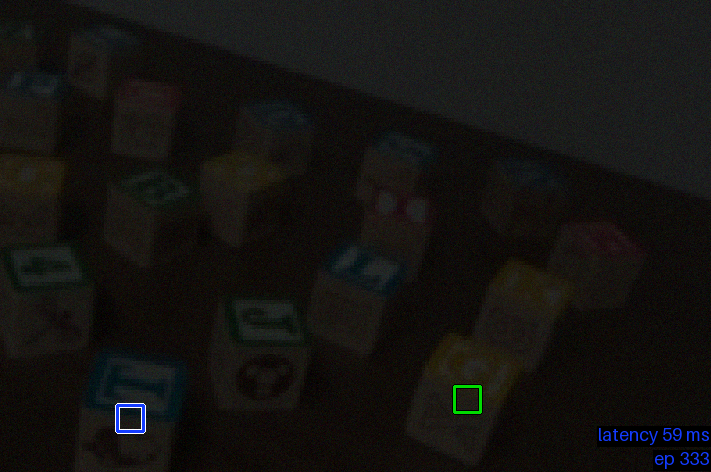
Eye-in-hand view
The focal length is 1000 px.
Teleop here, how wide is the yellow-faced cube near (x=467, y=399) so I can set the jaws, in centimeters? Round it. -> 3 cm.
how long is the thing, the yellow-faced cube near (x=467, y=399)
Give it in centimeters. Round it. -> 4 cm.
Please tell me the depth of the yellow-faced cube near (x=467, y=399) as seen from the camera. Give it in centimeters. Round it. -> 35 cm.
